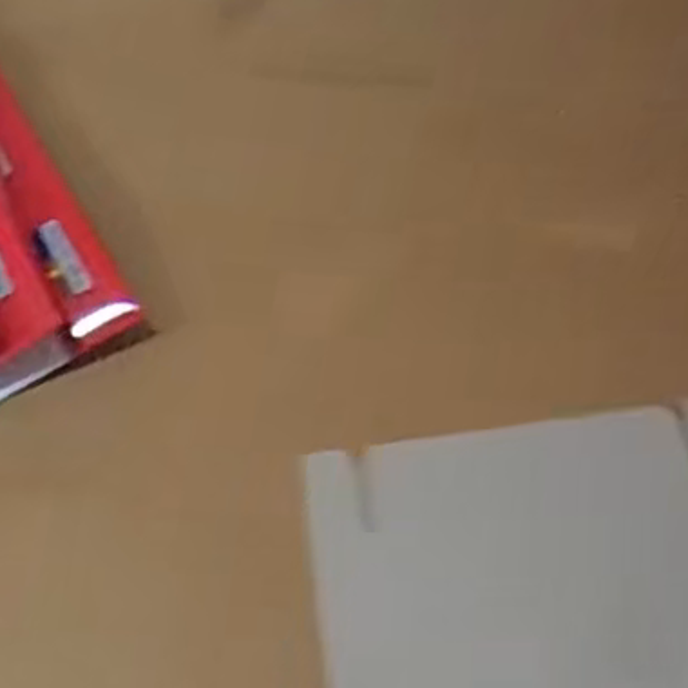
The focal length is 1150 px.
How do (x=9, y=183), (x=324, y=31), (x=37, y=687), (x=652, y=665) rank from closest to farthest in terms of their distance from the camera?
(x=652, y=665)
(x=37, y=687)
(x=9, y=183)
(x=324, y=31)

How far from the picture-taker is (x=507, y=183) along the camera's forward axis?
701 millimetres

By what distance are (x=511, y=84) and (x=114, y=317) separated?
30.1cm

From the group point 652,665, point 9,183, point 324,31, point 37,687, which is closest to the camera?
point 652,665

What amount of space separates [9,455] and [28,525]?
0.039 meters

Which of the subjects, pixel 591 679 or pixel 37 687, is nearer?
pixel 591 679

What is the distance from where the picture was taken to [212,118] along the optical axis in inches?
29.73

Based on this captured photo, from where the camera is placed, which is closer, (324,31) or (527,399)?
(527,399)

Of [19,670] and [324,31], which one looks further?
[324,31]

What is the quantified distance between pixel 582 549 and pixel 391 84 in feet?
1.138

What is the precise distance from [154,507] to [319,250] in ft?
0.594

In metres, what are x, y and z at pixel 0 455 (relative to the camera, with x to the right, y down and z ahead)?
(-0.182, 0.059, 0.628)

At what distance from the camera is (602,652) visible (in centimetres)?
56.1

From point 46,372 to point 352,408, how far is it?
16.6 centimetres

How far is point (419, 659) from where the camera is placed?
56.7 centimetres

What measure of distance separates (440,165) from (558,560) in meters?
0.267

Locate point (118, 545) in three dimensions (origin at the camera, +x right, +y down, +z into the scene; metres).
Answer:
(-0.118, 0.106, 0.618)

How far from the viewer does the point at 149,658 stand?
1.992ft

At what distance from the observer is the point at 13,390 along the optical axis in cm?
63.1

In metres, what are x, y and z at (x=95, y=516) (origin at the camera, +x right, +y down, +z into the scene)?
(-0.131, 0.091, 0.622)

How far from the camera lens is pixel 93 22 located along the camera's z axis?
31.78 inches

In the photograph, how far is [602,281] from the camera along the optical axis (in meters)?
0.666

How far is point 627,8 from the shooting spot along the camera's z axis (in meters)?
0.784
